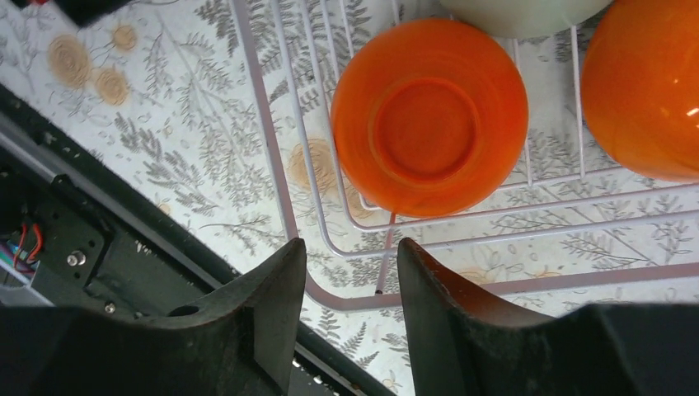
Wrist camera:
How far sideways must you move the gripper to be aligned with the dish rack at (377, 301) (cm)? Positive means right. 1.9
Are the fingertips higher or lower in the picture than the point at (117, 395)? higher
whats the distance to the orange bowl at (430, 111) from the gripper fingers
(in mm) 69
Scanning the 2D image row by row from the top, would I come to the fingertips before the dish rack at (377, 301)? yes
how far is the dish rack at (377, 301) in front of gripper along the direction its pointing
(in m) 0.036
